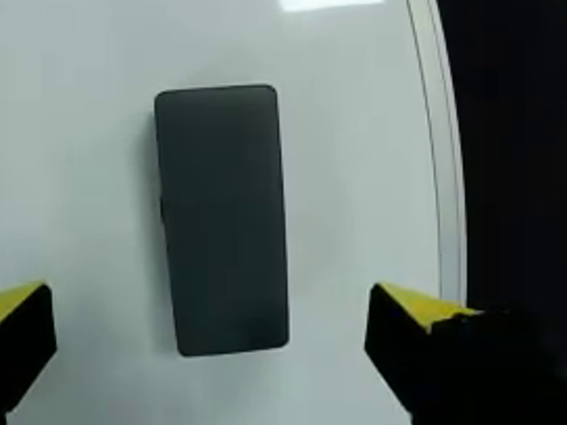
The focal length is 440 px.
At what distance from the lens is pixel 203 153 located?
0.160m

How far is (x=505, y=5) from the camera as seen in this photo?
0.704ft

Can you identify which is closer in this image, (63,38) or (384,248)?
(63,38)

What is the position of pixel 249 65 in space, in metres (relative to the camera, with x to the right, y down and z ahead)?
(-0.015, -0.067, 0.194)

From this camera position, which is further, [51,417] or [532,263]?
[532,263]

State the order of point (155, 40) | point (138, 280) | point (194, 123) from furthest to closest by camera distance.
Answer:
point (138, 280)
point (155, 40)
point (194, 123)

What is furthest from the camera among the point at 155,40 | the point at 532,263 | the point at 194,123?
the point at 532,263

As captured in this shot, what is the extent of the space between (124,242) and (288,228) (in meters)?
0.079

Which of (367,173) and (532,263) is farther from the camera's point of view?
(532,263)

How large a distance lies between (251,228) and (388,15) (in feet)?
0.417

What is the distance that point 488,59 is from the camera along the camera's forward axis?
0.218m

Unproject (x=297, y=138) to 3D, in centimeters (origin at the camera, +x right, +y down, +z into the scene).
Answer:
(0.7, -3.4, 20.4)

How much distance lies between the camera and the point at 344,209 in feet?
0.704

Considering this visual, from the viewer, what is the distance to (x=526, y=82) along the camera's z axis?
22.5cm

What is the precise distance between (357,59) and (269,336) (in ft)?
0.436

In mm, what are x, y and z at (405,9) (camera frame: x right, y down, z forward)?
(66, -100, 203)

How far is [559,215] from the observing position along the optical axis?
246 mm

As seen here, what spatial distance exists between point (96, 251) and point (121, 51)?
0.318ft

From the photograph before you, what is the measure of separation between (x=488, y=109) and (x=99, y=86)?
205mm

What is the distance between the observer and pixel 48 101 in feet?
0.591

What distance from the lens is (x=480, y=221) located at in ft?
0.762

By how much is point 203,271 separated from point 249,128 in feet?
0.190

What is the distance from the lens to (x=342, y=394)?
0.237 metres
